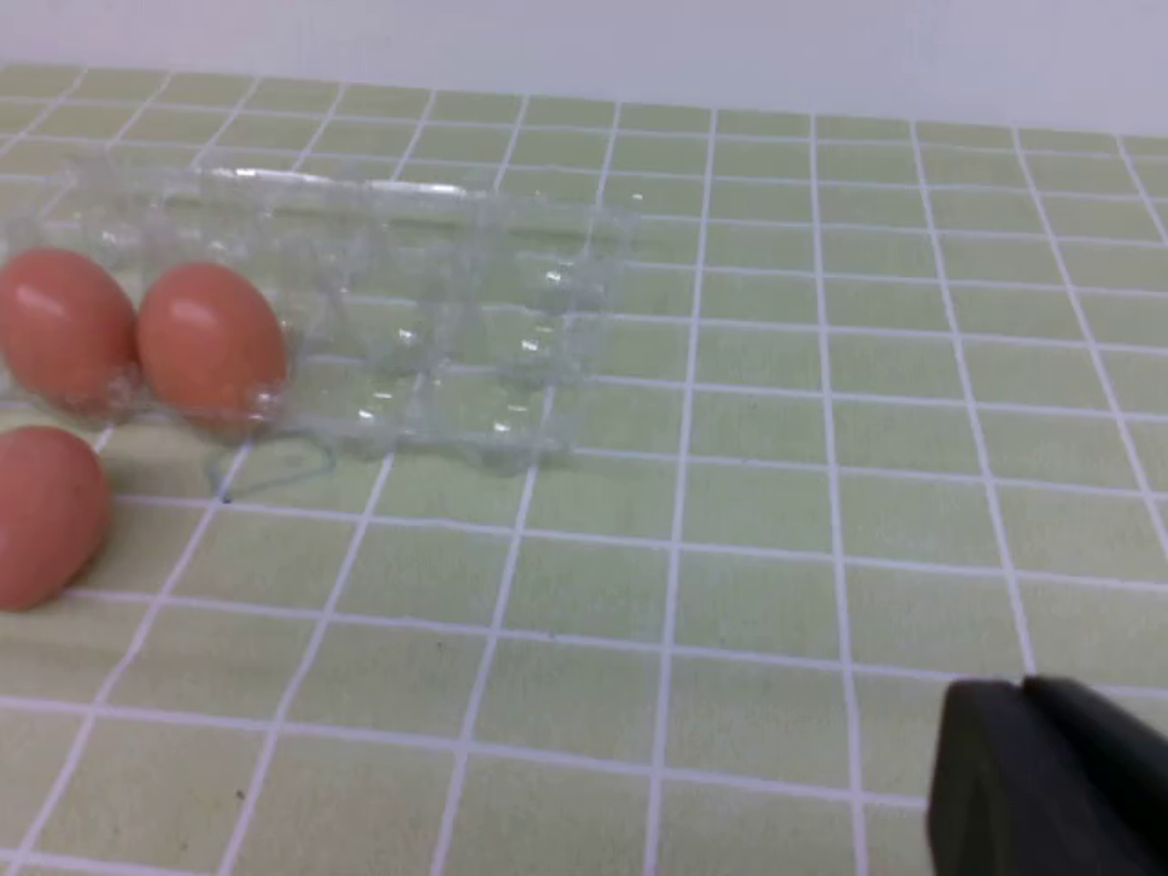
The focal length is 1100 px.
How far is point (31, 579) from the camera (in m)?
0.295
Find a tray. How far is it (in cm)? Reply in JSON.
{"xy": [457, 311], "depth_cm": 43.3}
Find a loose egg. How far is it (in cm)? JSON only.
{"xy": [42, 513], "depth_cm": 29.3}
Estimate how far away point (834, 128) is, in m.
0.560
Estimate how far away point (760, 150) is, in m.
0.542
